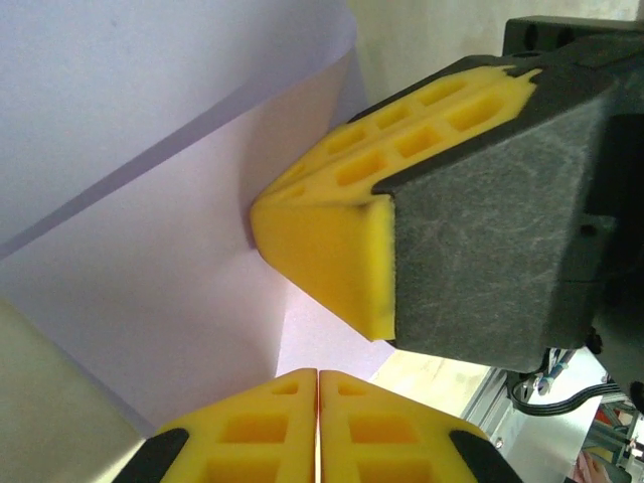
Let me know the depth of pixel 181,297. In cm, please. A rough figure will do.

9 cm.

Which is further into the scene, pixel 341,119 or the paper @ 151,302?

Pixel 341,119.

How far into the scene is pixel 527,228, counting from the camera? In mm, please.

68 mm.

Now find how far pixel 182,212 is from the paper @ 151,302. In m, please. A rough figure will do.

0.02 m.

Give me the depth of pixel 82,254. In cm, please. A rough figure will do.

7 cm.

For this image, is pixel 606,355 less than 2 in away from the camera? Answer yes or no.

No.

